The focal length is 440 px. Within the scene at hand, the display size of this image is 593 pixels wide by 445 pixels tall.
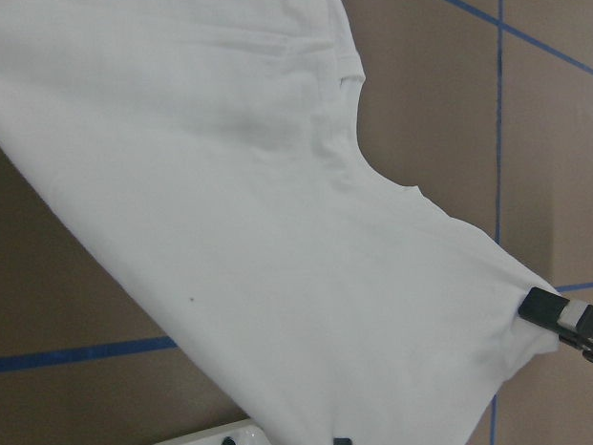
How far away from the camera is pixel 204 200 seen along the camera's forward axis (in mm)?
353

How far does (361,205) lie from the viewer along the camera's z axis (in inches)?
17.95

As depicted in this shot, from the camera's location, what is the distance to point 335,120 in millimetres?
439

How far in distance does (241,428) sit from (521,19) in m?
0.690

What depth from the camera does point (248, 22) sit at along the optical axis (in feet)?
1.266

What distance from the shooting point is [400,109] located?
51.7 cm

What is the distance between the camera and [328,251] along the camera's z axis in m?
0.420

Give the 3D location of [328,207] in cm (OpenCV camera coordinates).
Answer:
(3.1, -1.4, 43.0)

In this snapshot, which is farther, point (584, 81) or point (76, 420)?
point (584, 81)

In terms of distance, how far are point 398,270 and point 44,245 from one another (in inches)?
12.81

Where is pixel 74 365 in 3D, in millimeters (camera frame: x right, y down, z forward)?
(-159, 102, 317)

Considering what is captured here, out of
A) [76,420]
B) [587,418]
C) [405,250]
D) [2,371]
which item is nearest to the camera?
[2,371]

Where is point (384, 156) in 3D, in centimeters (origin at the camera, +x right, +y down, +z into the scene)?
(9.9, -7.5, 50.0)

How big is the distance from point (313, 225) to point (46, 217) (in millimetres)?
219

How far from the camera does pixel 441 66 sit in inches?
22.11

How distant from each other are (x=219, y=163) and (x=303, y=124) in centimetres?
9.4

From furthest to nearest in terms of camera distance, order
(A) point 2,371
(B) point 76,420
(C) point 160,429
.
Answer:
1. (C) point 160,429
2. (B) point 76,420
3. (A) point 2,371

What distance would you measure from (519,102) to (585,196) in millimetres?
257

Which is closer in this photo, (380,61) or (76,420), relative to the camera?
(76,420)

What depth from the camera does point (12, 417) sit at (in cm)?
29.5

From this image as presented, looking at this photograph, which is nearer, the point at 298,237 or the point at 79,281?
the point at 79,281

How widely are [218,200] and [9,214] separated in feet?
0.474

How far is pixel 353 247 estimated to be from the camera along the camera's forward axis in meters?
0.440
